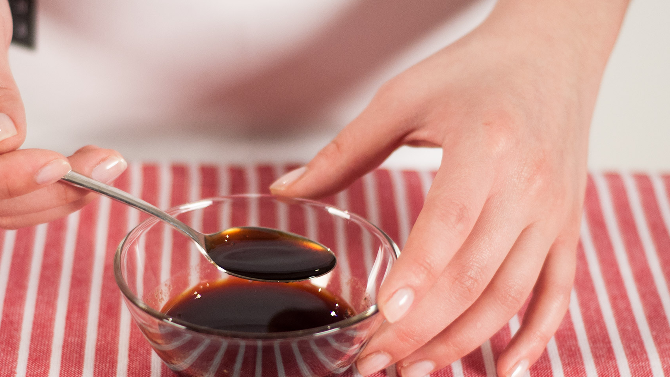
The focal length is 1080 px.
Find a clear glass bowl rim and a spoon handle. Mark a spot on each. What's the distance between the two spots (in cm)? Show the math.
Clear glass bowl rim: at (244, 334), depth ~ 35.7 cm
Spoon handle: at (82, 181), depth ~ 40.5 cm
Offset across the image ~ 8.3 cm
Depth offset = 40.5 - 35.7 = 4.8 cm
Distance = sqrt(offset across the image**2 + depth offset**2) = sqrt(8.3**2 + 4.8**2) = 9.6 cm
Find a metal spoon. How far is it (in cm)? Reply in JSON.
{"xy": [220, 245], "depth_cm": 43.0}
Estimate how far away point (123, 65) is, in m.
0.55
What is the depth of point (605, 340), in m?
0.44
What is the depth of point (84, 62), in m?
0.55
